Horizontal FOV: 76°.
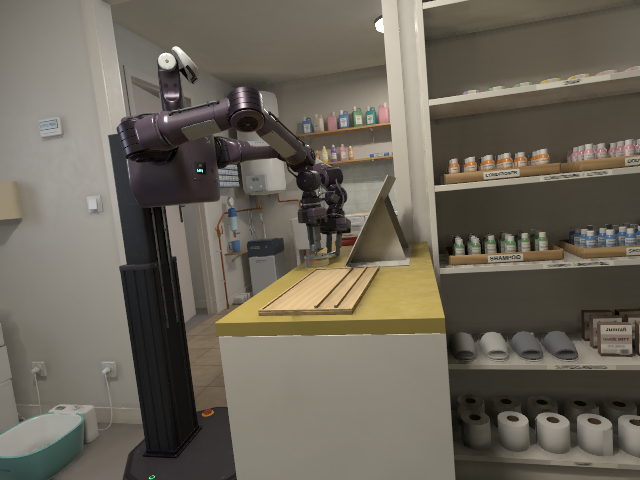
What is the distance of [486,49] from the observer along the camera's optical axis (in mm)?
1534

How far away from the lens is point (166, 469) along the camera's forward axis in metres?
1.31

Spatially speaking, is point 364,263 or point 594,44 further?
point 594,44

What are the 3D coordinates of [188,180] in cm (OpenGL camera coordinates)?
(-39.4, 17.8, -121.5)

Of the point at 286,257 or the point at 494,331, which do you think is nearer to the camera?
the point at 494,331

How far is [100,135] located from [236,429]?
169.7cm

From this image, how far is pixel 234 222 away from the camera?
4.38 metres

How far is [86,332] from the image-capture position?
6.961 ft

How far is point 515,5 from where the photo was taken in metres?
1.33

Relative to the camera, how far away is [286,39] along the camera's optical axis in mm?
3584

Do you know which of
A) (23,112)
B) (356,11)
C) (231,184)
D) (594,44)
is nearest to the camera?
(594,44)

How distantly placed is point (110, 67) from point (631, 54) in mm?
2175

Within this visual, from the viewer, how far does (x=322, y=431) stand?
76.6 centimetres

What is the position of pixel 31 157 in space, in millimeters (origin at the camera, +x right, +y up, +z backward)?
(-1464, 419, -2059)

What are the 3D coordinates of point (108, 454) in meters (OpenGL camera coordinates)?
(-0.973, -0.987, -1.868)

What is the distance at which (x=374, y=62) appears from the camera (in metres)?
4.47

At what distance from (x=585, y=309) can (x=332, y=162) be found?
3354 millimetres

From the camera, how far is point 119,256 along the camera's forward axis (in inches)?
79.40

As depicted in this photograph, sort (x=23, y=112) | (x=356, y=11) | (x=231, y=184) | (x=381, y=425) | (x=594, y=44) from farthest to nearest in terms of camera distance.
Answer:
(x=231, y=184) → (x=356, y=11) → (x=23, y=112) → (x=594, y=44) → (x=381, y=425)

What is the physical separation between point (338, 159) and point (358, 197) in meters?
0.51

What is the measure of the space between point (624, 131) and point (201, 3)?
2649 mm

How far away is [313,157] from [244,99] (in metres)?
0.33
